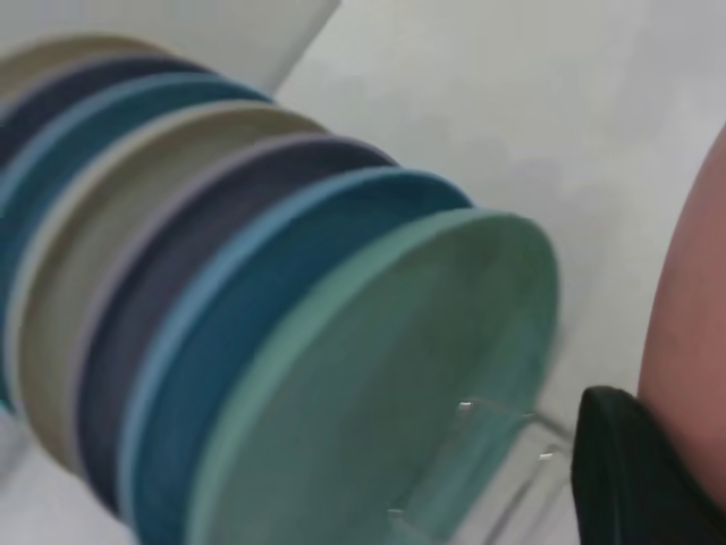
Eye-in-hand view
Please tell me the depth of point (470, 152) as seen from the camera. Use cm. Answer: 36.6 centimetres
How far apart, point to point, are point (470, 152) and point (630, 309) (cm)? Answer: 11.5 centimetres
How far does point (630, 309) lie from the point of view of this shot (cm)? Answer: 31.5 centimetres
is point (706, 57) further away than 45 centimetres from cam Answer: no
How far into the scene is point (684, 123), counting from the camera (cm)? Answer: 33.0 centimetres
